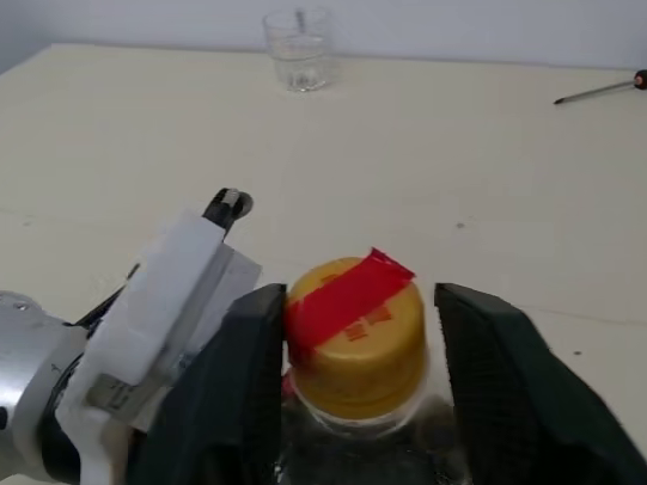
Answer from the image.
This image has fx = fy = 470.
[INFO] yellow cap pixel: (355, 337)
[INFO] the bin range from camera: not in this picture
